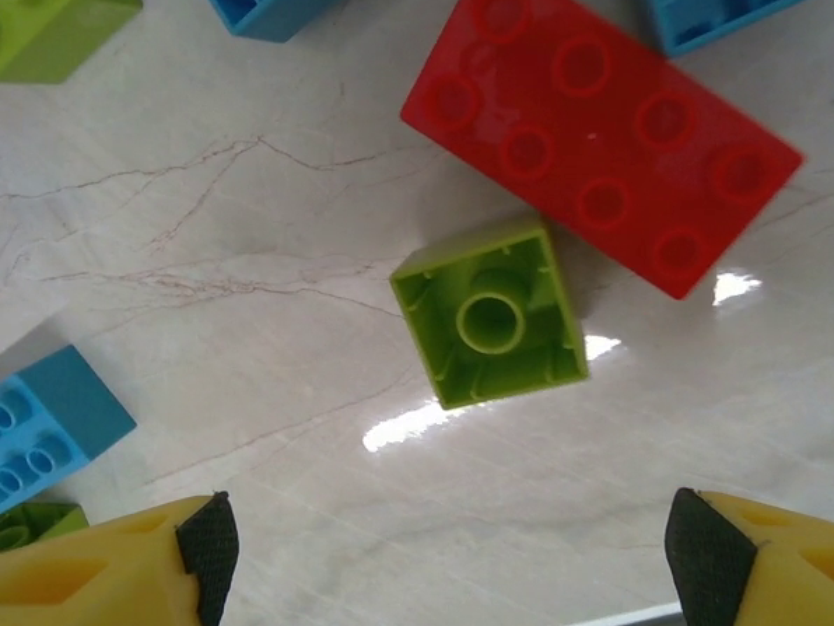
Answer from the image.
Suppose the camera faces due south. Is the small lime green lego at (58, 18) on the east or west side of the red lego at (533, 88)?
East

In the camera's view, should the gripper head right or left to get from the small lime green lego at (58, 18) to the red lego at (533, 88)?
Right

